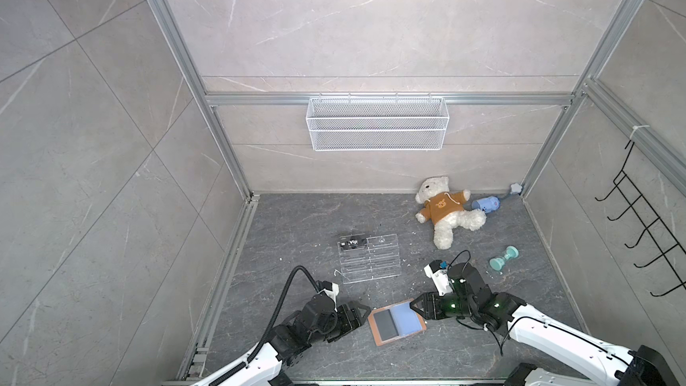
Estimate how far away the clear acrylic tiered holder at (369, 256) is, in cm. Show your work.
True size ≈ 15.1 cm
Edges: (367, 234), (371, 279)
Size in pixels = √((371 − 367)² + (279 − 234)²) = 45 px
Focal length ≈ 290 px
Distance = focal length × true size / size in pixels = 290 × 15.1 / 45 = 97.3 cm
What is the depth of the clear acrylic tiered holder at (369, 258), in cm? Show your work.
True size ≈ 20.5 cm
Edges: (339, 260), (399, 255)
Size in pixels = √((399 − 339)² + (260 − 255)²) = 60 px
Distance = focal length × true size / size in pixels = 290 × 20.5 / 60 = 99.1 cm
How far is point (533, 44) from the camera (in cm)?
83.1
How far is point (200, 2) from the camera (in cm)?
75.2
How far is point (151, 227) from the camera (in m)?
0.746
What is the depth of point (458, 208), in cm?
106.2
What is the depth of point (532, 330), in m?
0.531
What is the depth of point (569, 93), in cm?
94.3
